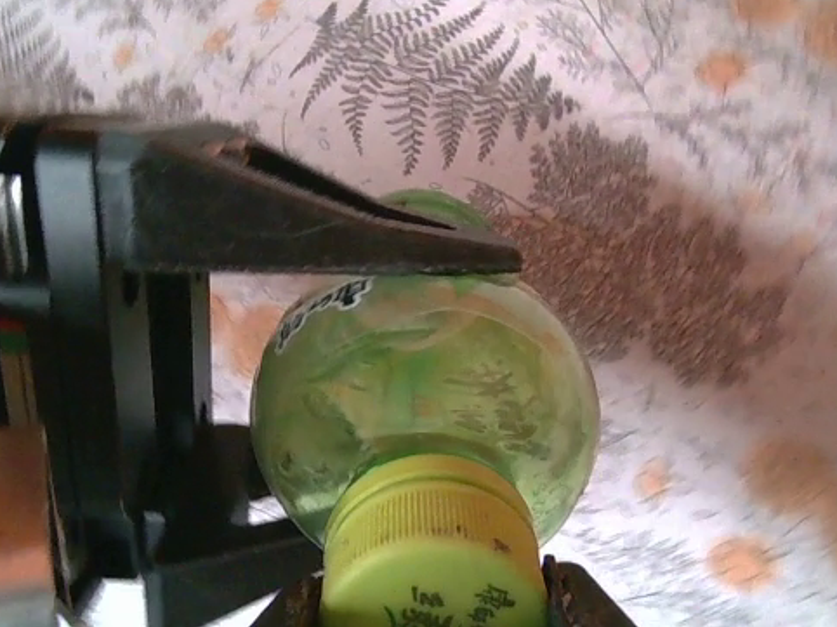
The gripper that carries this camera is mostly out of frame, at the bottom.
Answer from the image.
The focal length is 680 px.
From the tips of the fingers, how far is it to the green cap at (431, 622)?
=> About 1 cm
